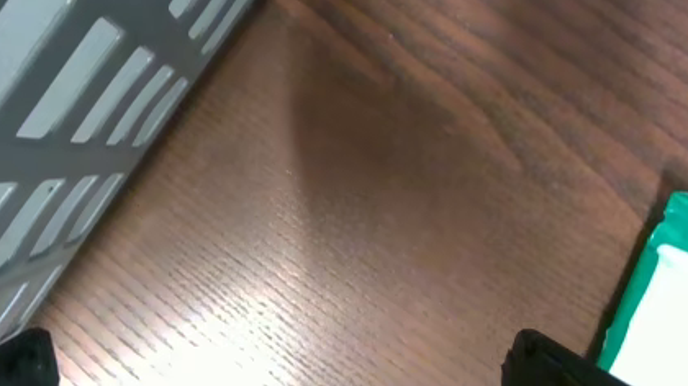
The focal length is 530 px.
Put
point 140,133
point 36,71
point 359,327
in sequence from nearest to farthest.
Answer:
point 36,71, point 140,133, point 359,327

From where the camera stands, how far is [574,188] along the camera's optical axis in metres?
0.21

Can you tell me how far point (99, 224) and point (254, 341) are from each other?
0.261ft

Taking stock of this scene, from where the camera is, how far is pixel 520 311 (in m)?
0.21

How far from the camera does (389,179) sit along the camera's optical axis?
212 millimetres

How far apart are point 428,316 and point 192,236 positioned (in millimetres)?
97

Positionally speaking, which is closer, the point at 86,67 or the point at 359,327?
the point at 86,67

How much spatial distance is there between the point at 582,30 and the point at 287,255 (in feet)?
0.47

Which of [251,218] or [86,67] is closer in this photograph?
[86,67]

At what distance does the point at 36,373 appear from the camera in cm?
8.4

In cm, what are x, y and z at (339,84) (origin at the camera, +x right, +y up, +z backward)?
(-0.2, 4.3, -21.2)

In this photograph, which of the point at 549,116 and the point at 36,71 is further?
the point at 549,116

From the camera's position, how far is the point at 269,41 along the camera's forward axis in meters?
0.21

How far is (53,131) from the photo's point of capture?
0.12 m

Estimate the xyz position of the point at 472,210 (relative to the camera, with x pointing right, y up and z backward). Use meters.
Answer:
(0.048, -0.006, -0.212)

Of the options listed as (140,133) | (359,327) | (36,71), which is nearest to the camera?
(36,71)

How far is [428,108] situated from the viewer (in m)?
0.21

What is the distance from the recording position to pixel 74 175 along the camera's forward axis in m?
0.15

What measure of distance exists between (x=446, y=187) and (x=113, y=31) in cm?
13.7

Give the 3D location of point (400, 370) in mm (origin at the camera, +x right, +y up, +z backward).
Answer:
(21, -68, -210)

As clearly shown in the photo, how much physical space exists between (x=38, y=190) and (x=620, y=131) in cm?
20.2

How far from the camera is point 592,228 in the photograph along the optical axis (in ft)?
0.69

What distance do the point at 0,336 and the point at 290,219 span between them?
0.11 metres
